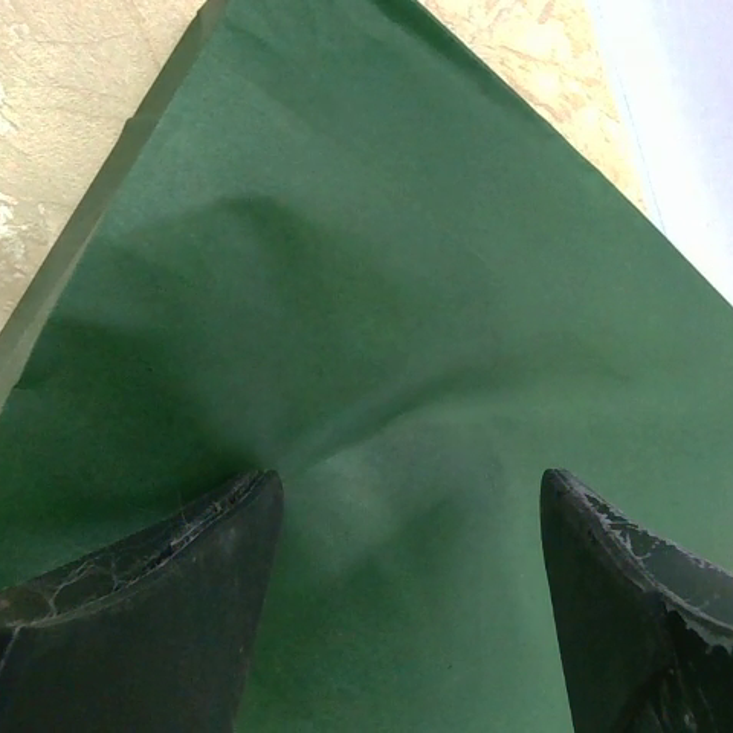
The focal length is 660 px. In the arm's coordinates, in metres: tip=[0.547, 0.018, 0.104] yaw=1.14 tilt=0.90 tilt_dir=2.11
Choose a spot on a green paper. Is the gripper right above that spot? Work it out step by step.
Green paper: pixel (359, 298)
Going straight down, the gripper lands at: (357, 458)
Gap right in the picture ≈ -0.001 m
Gap up in the picture ≈ 0.040 m
Picture right, in the arm's axes = (cos(yaw), sin(yaw)) = (cos(1.14), sin(1.14)) = (0.418, 0.909)
Picture up, in the arm's axes = (-sin(yaw), cos(yaw)) = (-0.909, 0.418)
Move = gap right × picture right + gap up × picture up = -0.001 × (0.418, 0.909) + 0.040 × (-0.909, 0.418) = (-0.037, 0.016) m
Target = tip + move = (0.547, 0.018) + (-0.037, 0.016) = (0.510, 0.034) m
Length of the move = √((-0.037)² + 0.016²) = 0.040 m
Lined up (within 0.02 m)? 0.040 ≥ 0.02, so no
